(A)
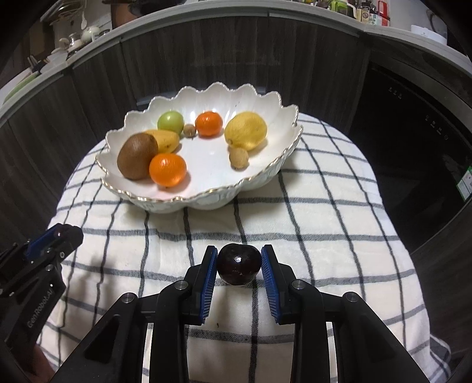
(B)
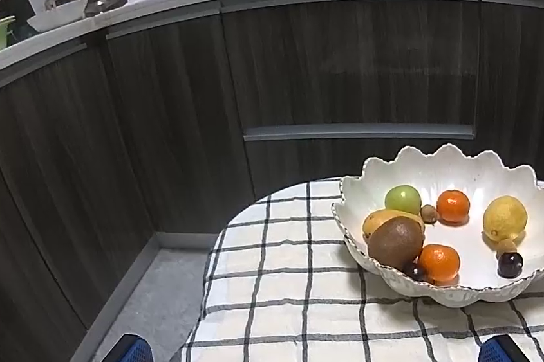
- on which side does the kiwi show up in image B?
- Right
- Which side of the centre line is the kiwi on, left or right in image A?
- Left
